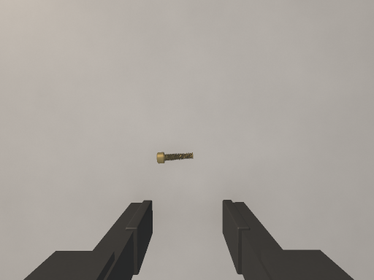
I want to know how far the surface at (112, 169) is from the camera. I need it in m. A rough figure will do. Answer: 0.13
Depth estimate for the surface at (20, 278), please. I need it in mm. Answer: 128
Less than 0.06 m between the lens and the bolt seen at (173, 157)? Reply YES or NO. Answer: NO
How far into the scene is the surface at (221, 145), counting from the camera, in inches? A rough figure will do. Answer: 5
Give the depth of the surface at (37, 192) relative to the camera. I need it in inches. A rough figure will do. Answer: 5
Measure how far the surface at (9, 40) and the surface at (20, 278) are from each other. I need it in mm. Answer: 172
